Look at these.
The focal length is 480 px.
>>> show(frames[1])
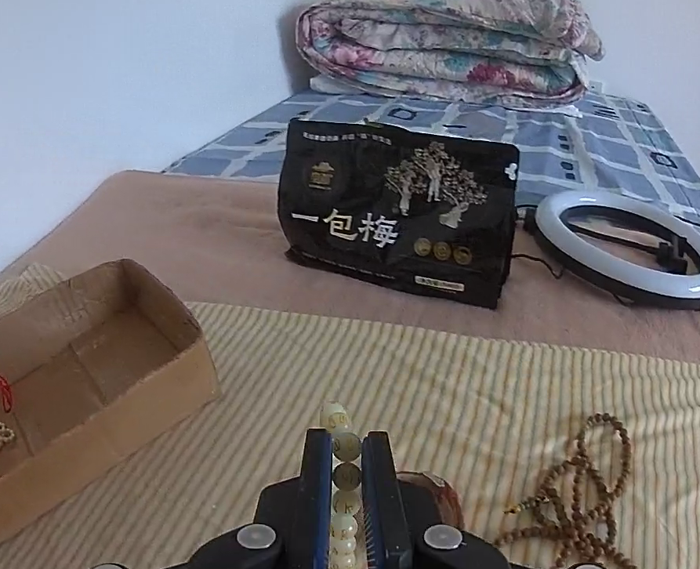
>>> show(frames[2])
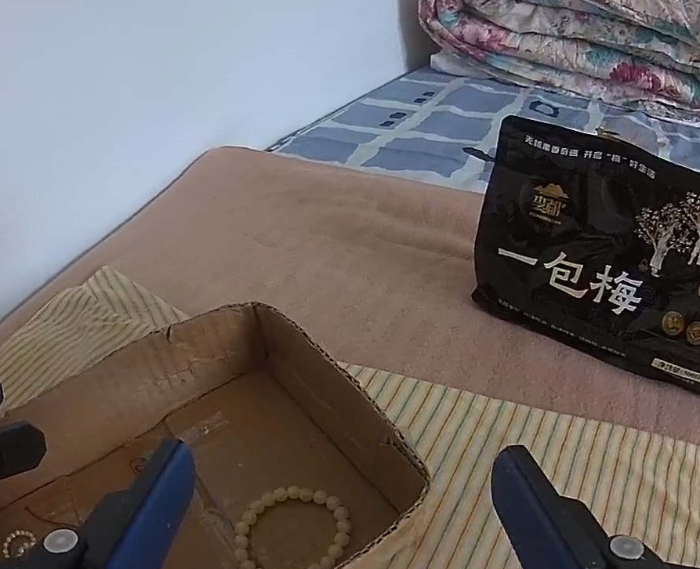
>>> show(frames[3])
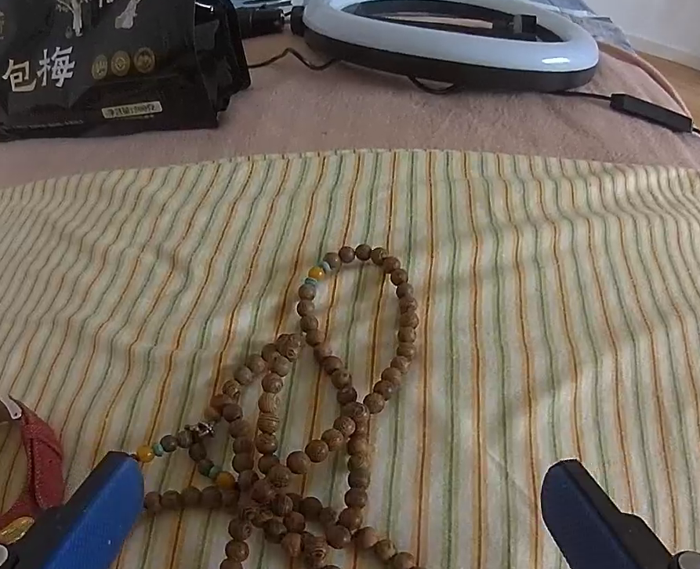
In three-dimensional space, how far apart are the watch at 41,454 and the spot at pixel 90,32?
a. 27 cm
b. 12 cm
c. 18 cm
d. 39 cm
a
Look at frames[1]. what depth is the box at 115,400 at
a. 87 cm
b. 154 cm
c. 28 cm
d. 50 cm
c
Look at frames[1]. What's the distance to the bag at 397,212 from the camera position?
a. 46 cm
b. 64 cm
a
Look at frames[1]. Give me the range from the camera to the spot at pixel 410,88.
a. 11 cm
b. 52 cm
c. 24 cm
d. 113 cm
d
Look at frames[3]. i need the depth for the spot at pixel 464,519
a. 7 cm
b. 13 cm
b
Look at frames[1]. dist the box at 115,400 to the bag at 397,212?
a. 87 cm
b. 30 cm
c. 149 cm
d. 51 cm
b
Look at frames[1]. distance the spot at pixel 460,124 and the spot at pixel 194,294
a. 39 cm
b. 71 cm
b
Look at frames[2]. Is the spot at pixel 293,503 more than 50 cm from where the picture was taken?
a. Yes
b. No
b
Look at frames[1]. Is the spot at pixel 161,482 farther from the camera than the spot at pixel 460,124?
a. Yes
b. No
b
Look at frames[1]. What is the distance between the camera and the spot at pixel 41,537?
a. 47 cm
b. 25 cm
b
